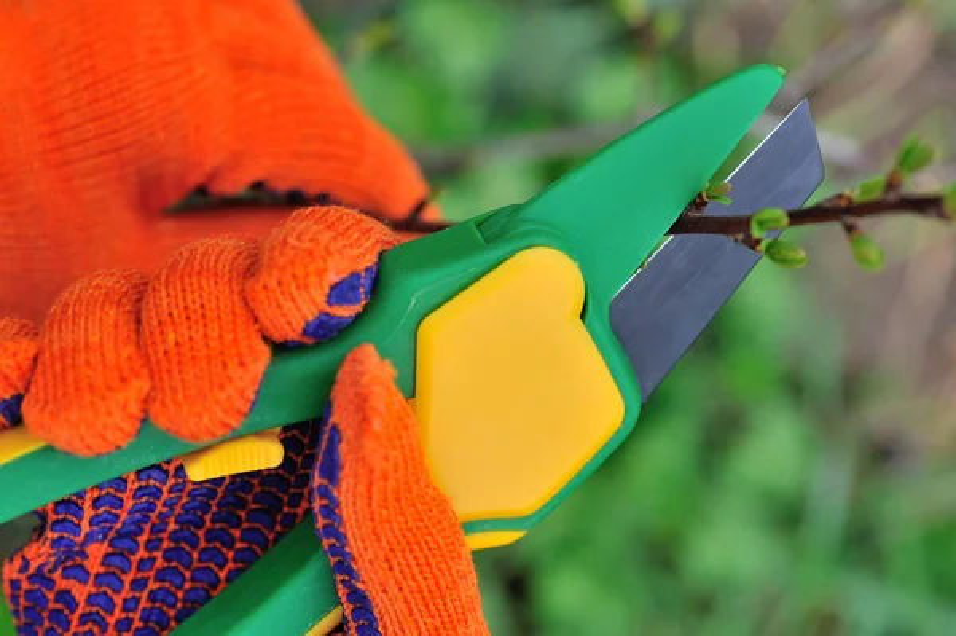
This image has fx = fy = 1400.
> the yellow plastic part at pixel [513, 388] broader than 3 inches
No.
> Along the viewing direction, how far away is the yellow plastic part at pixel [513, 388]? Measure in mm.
241 millimeters.
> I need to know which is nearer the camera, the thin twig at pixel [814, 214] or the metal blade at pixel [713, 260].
The thin twig.
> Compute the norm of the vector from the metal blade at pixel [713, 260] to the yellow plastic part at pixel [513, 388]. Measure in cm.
5.3 centimeters.
